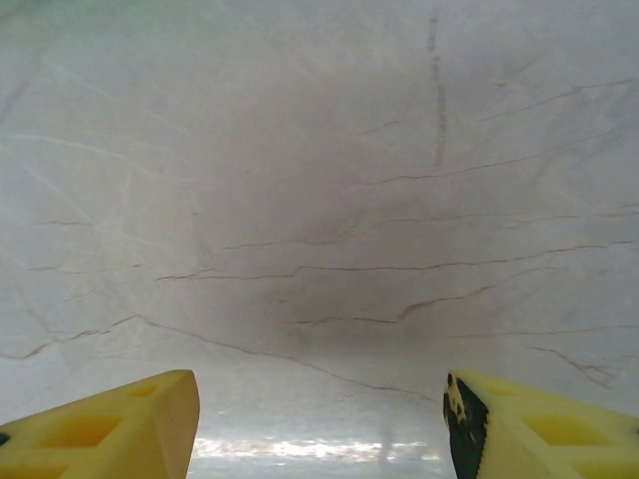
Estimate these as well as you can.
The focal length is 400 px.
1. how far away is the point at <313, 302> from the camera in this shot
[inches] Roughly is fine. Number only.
5
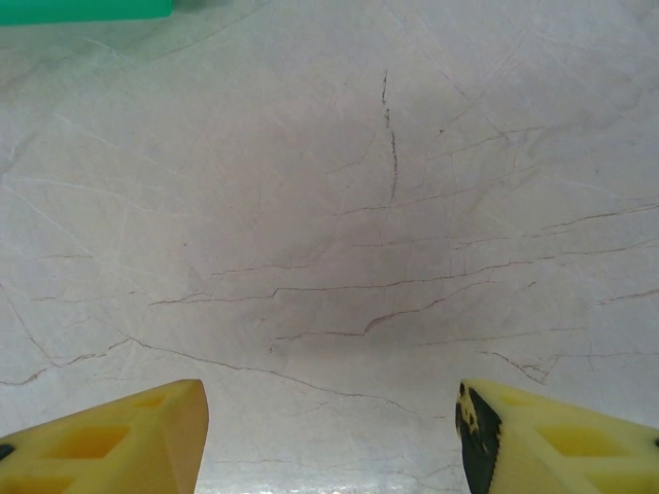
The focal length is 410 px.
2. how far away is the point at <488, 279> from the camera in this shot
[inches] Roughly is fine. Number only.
5
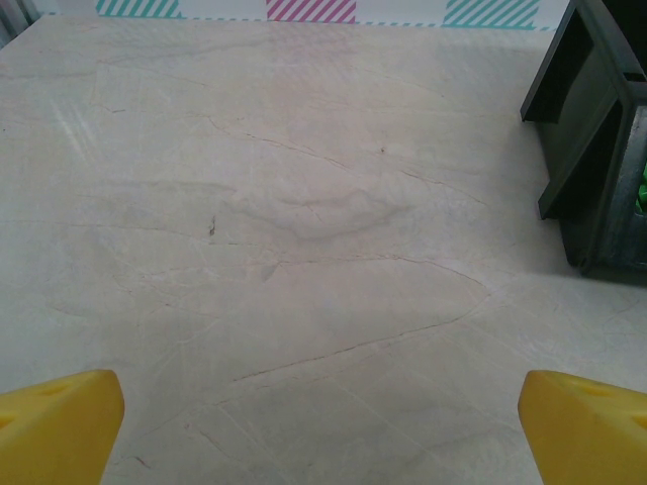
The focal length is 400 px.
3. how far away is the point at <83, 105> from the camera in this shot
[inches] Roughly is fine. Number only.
11
